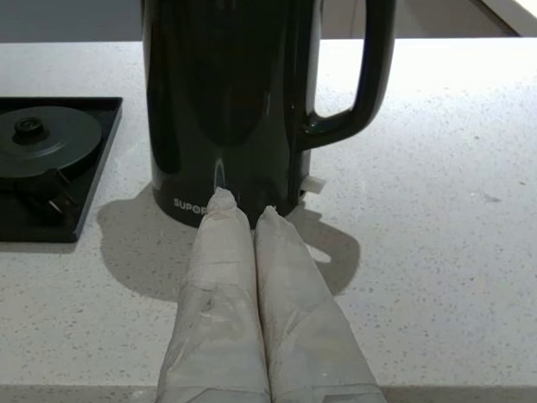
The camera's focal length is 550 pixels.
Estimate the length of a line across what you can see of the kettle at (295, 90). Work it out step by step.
Physical size ~ 17.3 cm
Opposite edges: (146, 90), (383, 90)
Size in the image = 383 - 146 = 237 px
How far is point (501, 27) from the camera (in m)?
0.987
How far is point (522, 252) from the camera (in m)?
0.439
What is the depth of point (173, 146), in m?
0.429
